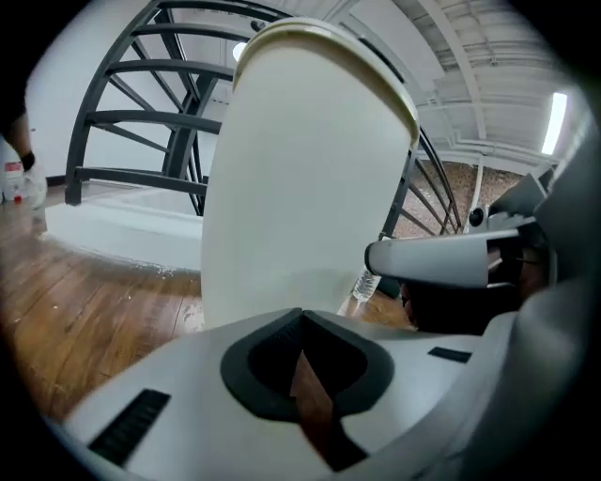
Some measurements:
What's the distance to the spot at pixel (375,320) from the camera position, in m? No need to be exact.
approximately 0.41 m

